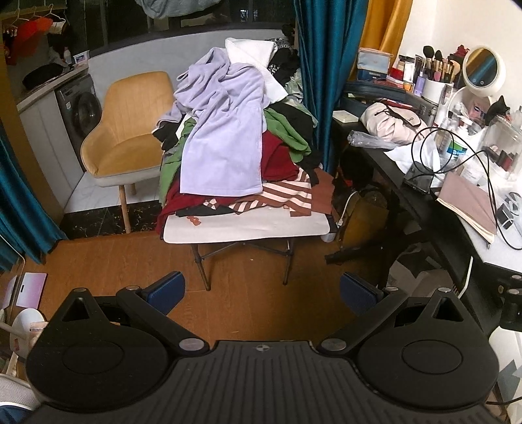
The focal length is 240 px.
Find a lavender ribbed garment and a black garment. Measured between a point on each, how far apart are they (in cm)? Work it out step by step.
Lavender ribbed garment: pixel (220, 93), depth ≈ 69.4 cm
Black garment: pixel (194, 211), depth ≈ 75.2 cm
Gap across the image ≈ 38.1 cm
Depth gap = 75.2 − 69.4 = 5.8 cm
Straight-line distance = √(gap across the image² + depth gap²) = √(38.1² + 5.8²) = 38.5 cm
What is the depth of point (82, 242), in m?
1.262
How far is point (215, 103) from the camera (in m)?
0.700
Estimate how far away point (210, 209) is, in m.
0.758
